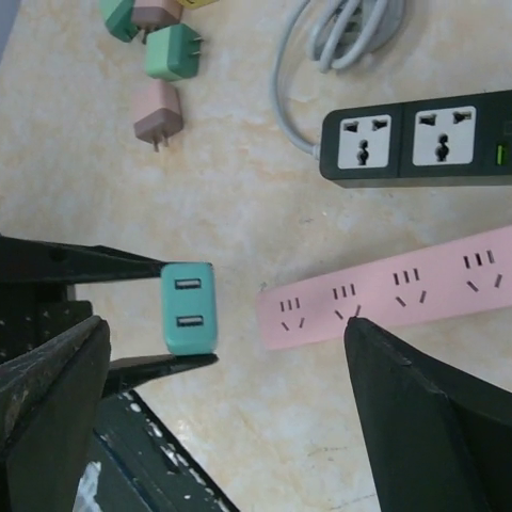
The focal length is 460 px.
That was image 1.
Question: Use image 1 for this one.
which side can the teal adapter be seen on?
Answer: left

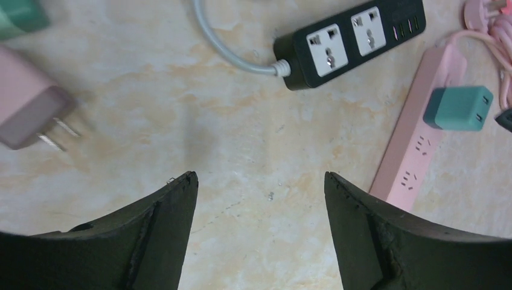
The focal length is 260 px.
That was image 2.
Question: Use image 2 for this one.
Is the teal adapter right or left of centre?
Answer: right

